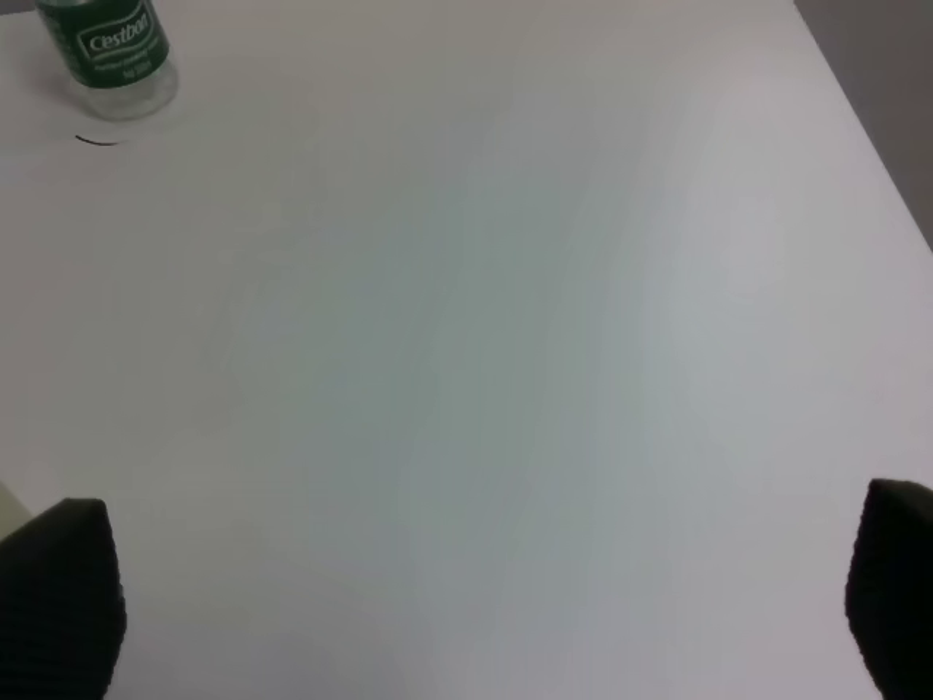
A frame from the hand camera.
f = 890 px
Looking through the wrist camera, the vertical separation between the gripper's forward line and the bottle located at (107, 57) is 3 centimeters up.
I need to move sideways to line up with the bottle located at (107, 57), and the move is 18 centimeters to the left.
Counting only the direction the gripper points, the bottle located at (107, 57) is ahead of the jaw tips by 39 centimeters.
